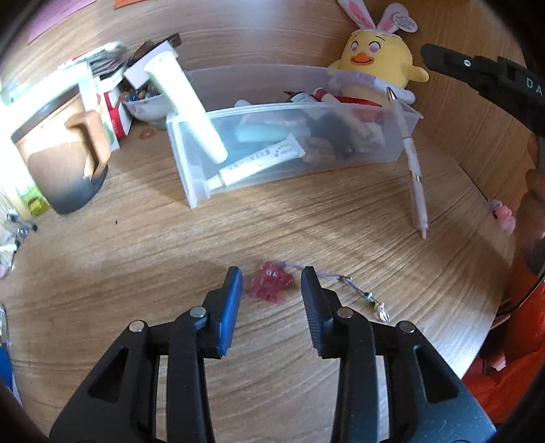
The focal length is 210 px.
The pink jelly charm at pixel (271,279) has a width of 0.022m.
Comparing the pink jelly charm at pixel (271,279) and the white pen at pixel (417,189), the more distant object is the white pen.
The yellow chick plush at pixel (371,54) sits 0.245m from the camera.
